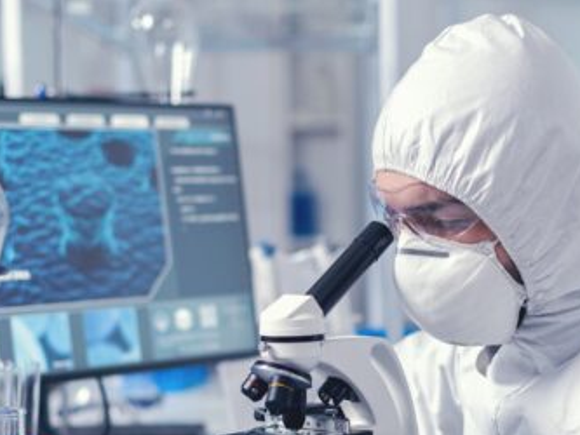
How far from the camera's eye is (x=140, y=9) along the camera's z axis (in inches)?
84.4

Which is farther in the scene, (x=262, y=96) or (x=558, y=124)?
(x=262, y=96)

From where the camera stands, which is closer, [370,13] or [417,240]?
[417,240]

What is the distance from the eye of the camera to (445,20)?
434 centimetres

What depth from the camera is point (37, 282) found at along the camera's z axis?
1.56m

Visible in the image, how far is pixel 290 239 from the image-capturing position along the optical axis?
4532 mm

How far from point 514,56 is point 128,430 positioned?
0.92 metres

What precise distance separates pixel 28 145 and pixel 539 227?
0.64 meters

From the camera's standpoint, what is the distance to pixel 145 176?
1712mm

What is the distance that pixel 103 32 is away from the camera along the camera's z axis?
253 cm

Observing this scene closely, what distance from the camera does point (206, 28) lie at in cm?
263

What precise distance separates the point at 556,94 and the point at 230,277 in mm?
647

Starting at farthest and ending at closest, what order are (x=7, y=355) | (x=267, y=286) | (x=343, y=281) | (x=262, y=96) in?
(x=262, y=96), (x=267, y=286), (x=7, y=355), (x=343, y=281)

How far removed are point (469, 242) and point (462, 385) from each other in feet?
0.79

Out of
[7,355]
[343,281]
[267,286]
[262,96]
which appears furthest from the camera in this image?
[262,96]

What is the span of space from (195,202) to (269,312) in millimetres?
624

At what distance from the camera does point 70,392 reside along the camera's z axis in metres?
2.07

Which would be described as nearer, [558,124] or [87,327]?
[558,124]

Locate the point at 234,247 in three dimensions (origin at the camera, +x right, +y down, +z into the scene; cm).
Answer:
(-8, 4, 181)

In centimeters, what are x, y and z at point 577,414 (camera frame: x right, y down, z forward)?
(29, 20, 130)

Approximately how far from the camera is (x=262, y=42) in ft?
9.28

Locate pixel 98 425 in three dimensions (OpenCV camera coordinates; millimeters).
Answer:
(-291, 317, 1983)

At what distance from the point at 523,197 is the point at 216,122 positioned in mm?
642
